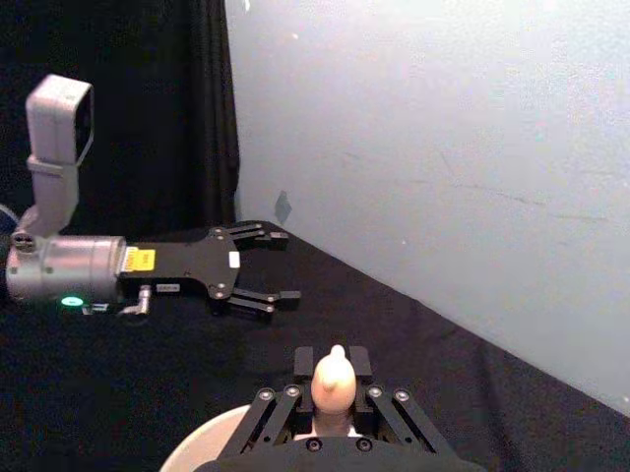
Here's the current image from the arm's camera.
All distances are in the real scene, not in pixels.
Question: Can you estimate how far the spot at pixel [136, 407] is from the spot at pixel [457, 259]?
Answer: 39.8 cm.

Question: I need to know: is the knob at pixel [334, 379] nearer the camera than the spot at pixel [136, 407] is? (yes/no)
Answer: Yes.

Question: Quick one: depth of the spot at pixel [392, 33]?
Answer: 50.7 cm.

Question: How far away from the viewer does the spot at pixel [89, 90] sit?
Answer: 24.1 cm.

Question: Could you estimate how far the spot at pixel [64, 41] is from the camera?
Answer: 73.9 cm.

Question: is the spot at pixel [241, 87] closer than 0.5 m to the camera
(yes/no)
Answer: No.

